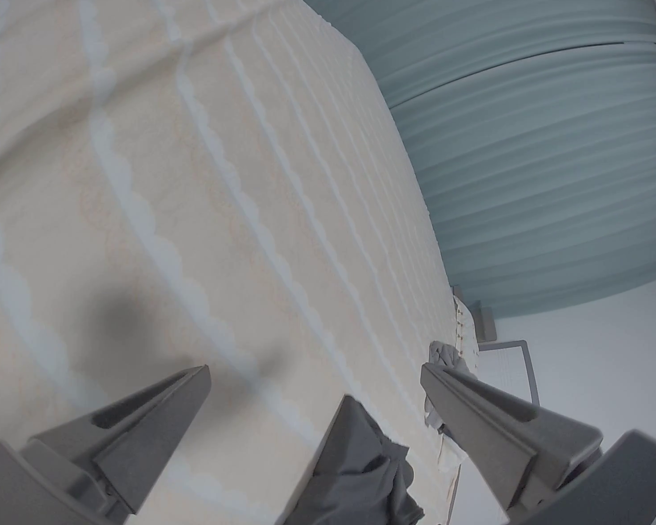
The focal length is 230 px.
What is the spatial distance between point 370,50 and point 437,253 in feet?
4.068

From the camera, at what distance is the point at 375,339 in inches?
12.34

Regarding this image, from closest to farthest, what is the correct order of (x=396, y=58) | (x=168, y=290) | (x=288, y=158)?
(x=168, y=290), (x=288, y=158), (x=396, y=58)

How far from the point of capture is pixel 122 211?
0.096 meters

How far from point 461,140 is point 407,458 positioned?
4.860ft

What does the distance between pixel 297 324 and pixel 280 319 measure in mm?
20

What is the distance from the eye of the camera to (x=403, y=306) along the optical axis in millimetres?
446

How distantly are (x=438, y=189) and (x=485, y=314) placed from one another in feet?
3.414

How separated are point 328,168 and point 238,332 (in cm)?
23.8

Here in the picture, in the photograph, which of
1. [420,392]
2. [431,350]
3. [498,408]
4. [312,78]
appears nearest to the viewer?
[498,408]

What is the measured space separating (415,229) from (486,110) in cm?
101.4

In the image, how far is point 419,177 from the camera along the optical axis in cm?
134.5

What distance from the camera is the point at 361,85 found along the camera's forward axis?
63.3 centimetres

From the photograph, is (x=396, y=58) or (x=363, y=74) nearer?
(x=363, y=74)

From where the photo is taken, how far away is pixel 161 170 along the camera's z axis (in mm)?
118

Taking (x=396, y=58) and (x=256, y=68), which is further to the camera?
(x=396, y=58)

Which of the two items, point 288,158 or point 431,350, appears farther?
point 431,350

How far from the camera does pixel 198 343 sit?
121 millimetres

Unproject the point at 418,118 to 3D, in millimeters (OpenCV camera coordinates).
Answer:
(537, -843, 1179)

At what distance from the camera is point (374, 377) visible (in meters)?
0.291

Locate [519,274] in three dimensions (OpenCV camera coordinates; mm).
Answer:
(1369, 92, 1374)

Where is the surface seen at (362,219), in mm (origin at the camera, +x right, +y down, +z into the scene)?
(54, -67, 354)

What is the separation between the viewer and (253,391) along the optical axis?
144mm
